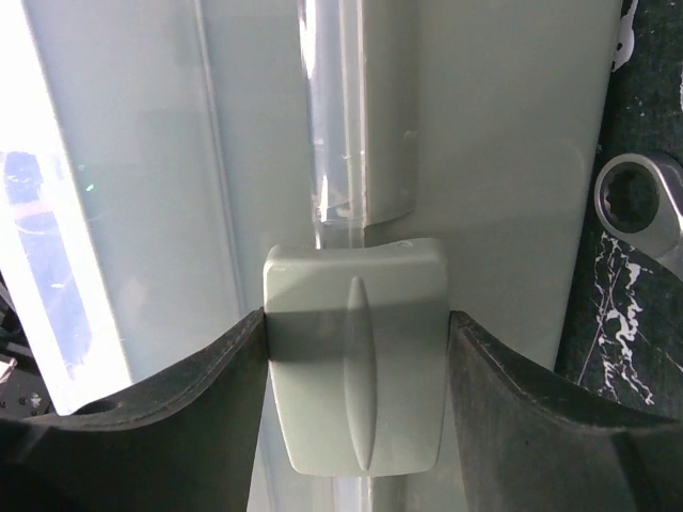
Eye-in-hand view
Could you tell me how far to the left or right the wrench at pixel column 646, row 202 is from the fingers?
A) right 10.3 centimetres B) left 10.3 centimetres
A) right 10.3 centimetres
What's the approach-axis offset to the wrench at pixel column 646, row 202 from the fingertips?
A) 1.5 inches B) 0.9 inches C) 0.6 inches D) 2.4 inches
A) 1.5 inches
